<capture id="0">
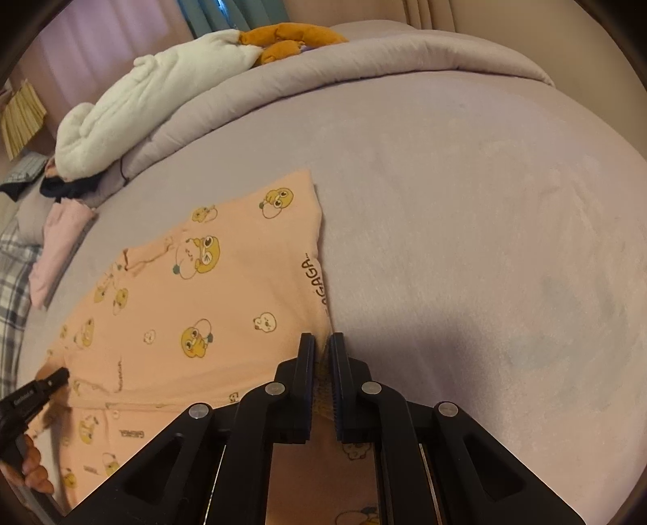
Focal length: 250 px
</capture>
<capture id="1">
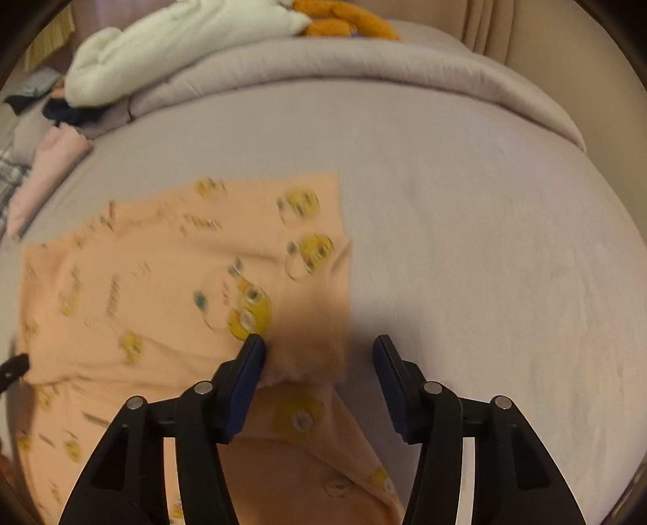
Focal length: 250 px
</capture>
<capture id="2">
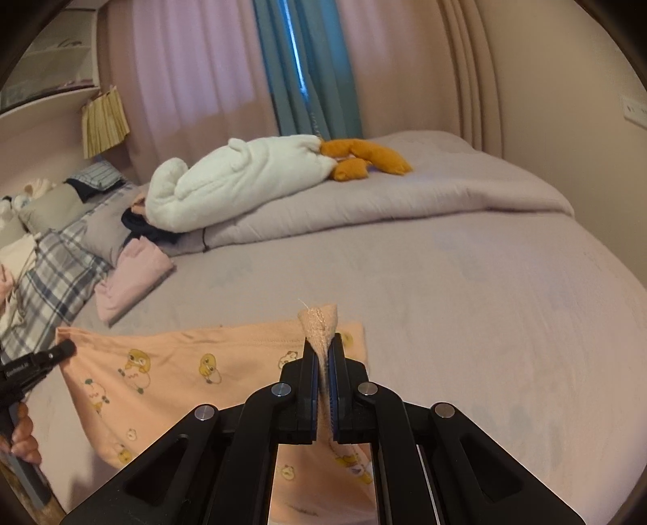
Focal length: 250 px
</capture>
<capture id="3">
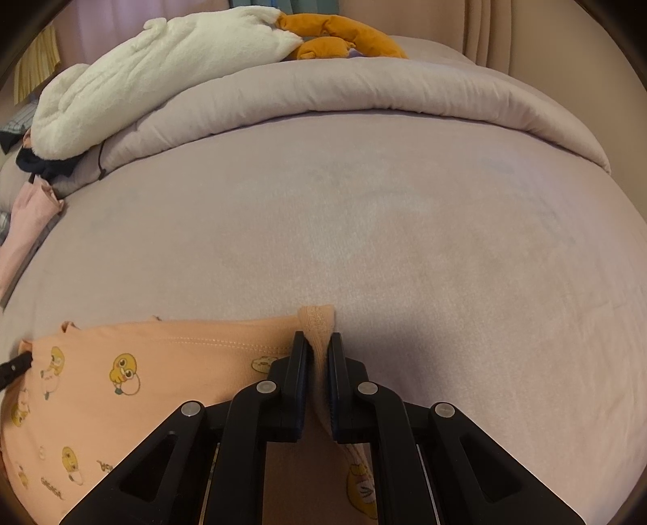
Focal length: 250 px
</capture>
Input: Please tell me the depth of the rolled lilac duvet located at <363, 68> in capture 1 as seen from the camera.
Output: Approx. 303 mm.
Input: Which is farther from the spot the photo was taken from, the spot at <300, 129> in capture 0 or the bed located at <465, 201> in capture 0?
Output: The spot at <300, 129> in capture 0.
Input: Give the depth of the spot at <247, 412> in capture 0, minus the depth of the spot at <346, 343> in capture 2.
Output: -239 mm.
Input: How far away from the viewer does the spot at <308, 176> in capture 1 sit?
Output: Approx. 158 mm.
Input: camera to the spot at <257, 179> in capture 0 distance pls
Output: Approx. 228 mm.
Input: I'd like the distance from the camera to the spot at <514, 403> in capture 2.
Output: Approx. 193 mm.
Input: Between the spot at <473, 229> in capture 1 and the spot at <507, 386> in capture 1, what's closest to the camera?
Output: The spot at <507, 386> in capture 1.
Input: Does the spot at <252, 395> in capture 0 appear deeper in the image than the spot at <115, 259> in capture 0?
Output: No.
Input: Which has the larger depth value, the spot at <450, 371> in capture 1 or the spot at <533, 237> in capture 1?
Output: The spot at <533, 237> in capture 1.
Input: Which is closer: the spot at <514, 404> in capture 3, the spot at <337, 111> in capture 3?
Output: The spot at <514, 404> in capture 3.
